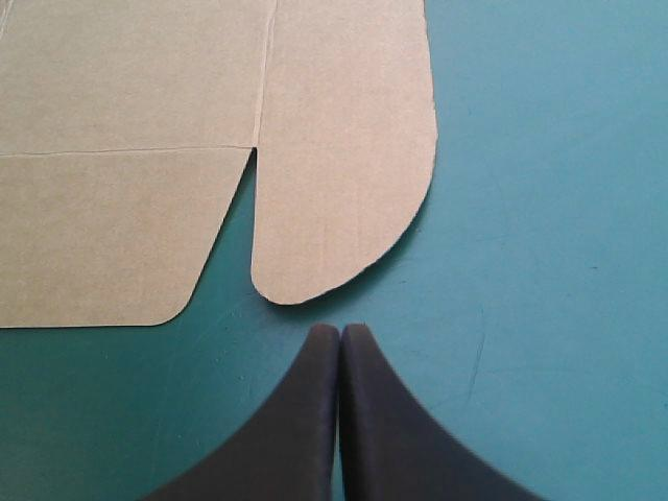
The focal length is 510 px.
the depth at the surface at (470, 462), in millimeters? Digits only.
68
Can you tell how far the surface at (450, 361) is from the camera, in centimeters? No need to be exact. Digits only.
22
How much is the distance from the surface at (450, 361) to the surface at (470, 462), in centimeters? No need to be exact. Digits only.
16
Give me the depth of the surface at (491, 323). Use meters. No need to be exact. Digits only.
0.23
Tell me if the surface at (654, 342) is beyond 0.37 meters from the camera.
no
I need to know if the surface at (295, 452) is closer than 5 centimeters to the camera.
no
